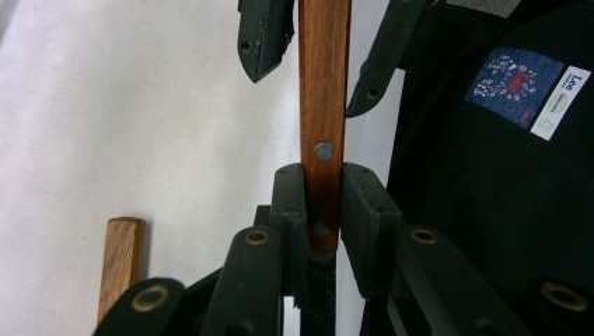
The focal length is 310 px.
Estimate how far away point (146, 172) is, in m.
0.155
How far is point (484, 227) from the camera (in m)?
0.177
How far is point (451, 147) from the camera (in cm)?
19.4
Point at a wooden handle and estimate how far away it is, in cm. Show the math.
Location: (125, 237)
Endpoints: (102, 269), (138, 272)
Size in the image = sqrt((138 - 102)**2 + (272 - 269)**2) = 36 px
True size ~ 1.6 cm
Distance from the camera = focal length * true size / size in the image = 310 * 1.6 / 36 = 13.8 cm
